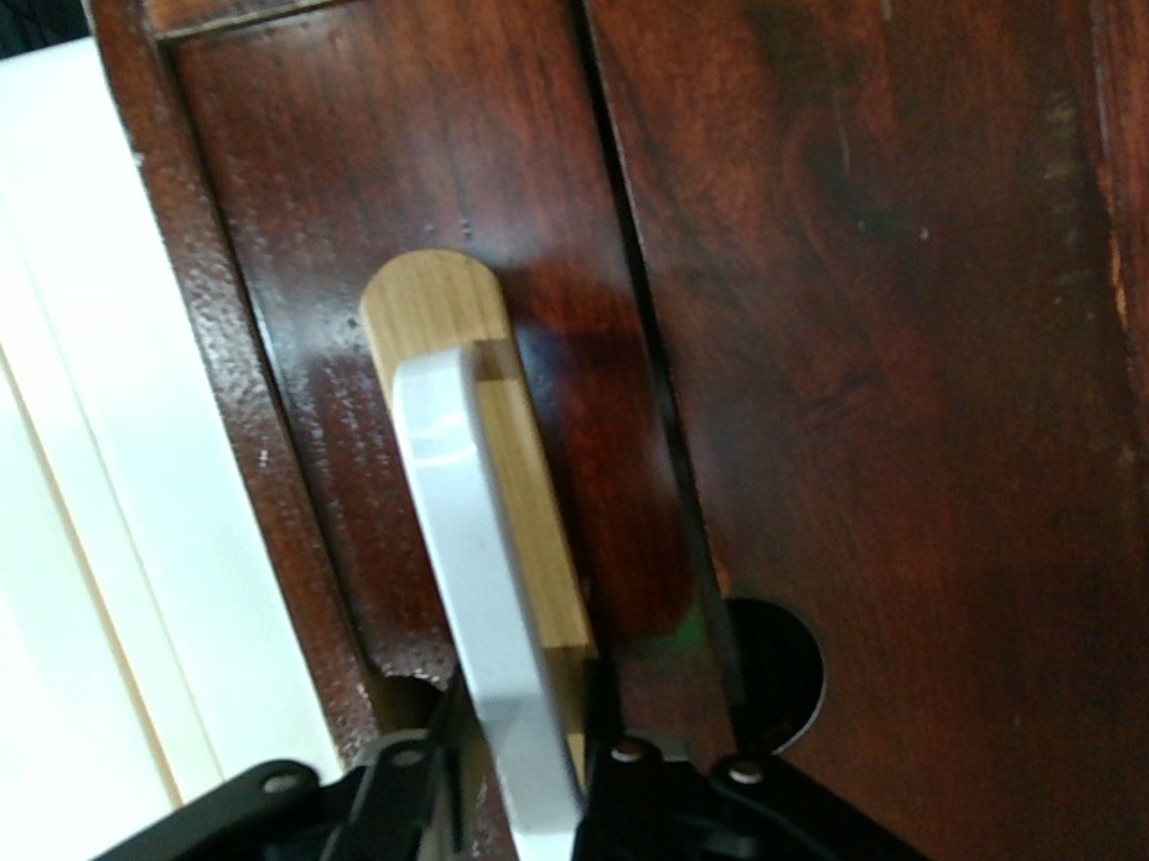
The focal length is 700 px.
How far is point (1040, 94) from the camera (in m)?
0.141
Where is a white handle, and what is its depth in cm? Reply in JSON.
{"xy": [444, 449], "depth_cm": 12.1}
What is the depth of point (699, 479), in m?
0.154
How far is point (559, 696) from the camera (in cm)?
13.2
